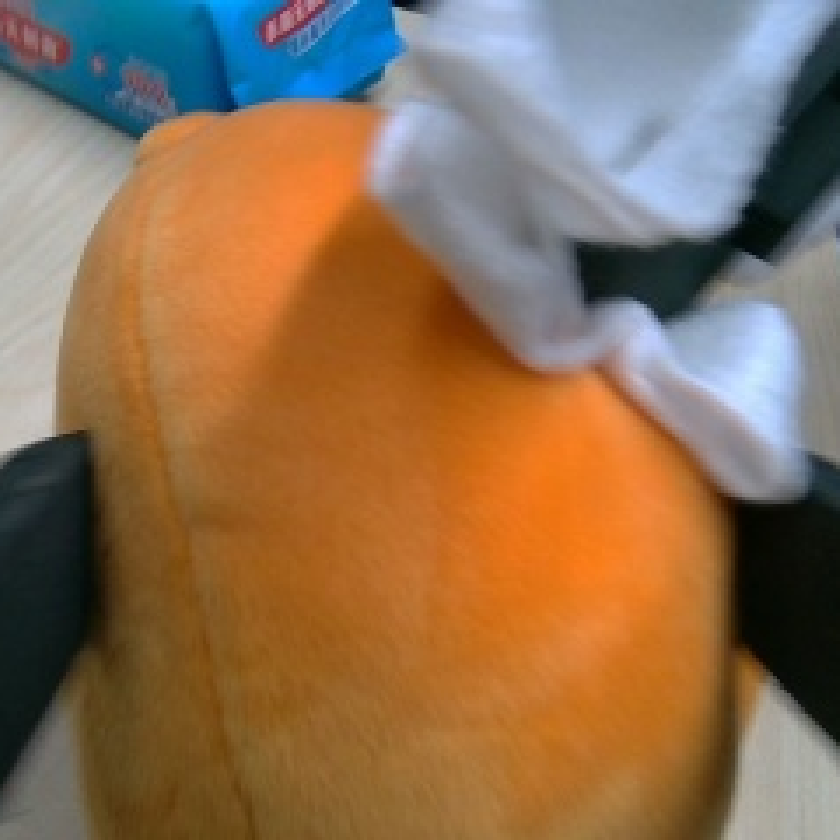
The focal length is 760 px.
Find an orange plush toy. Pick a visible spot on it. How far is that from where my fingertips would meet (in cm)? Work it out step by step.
Where the fingertips would meet: at (404, 470), depth ≈ 11.4 cm
Orange plush toy: at (414, 649), depth ≈ 6.7 cm
Forward = object depth - fingertip depth = 6.7 - 11.4 = -4.7 cm
Right of the fingertips ≈ -0.3 cm
Down from the fingertips ≈ 1.3 cm
Straight-line distance = √(forward² + right² + down²) = √((-4.7)² + (-0.3)² + 1.3²) = 4.9 cm
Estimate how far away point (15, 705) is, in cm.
6.8
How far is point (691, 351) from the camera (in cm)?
7.4
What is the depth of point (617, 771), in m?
0.08
